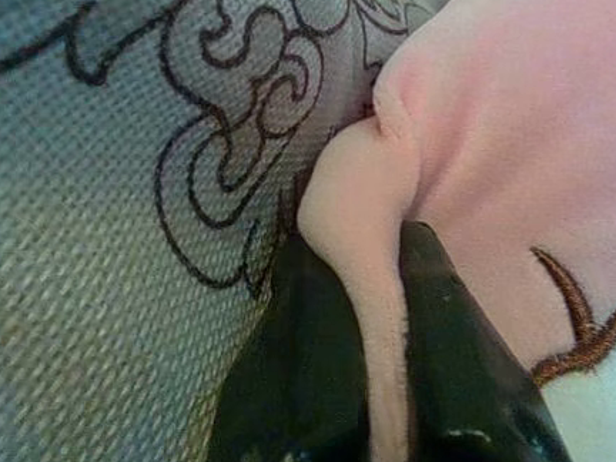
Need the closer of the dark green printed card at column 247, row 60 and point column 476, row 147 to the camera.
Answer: not in the image
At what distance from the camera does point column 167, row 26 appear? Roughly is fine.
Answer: 7 cm
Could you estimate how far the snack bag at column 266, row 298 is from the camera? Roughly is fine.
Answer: no snack bag visible
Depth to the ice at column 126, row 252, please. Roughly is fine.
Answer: not in this picture
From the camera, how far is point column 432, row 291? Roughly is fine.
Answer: 7 cm
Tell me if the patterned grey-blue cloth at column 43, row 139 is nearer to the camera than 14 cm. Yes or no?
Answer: yes
